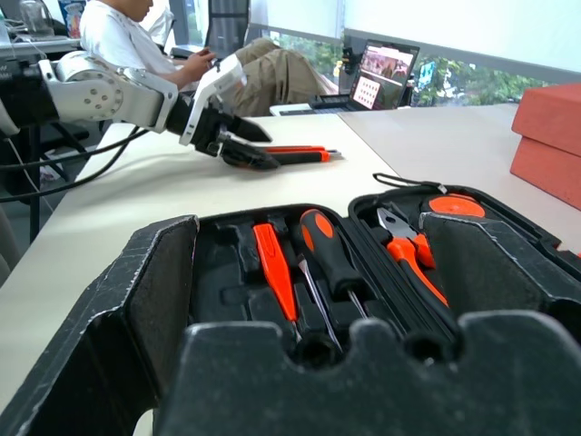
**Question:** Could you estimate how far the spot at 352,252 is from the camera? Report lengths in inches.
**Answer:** 10.9 inches or so.

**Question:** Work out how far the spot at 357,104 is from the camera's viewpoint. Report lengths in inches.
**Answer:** That's 42.9 inches.

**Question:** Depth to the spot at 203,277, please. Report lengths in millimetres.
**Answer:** About 272 millimetres.

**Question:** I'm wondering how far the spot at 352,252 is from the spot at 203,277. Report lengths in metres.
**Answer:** roughly 0.115 metres

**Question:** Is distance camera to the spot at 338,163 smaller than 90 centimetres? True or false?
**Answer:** true

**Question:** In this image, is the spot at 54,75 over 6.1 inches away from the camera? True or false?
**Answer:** true

